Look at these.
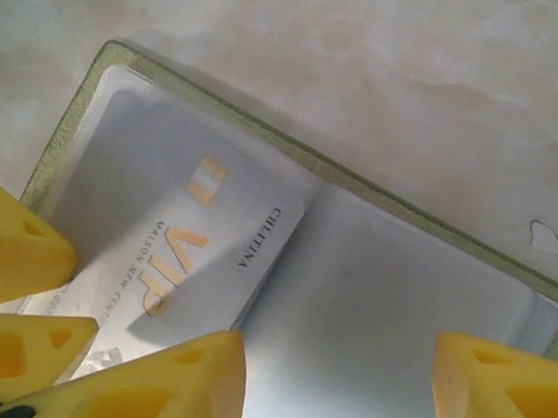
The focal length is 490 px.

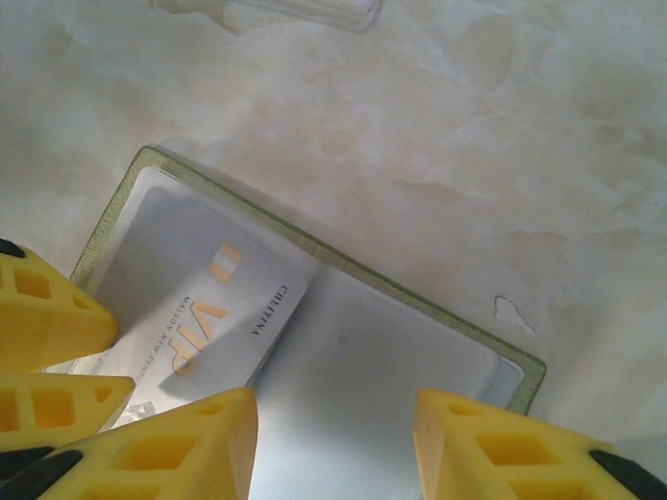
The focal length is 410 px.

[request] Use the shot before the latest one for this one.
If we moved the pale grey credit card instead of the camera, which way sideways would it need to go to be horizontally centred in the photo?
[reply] right
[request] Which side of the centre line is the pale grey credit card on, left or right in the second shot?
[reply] left
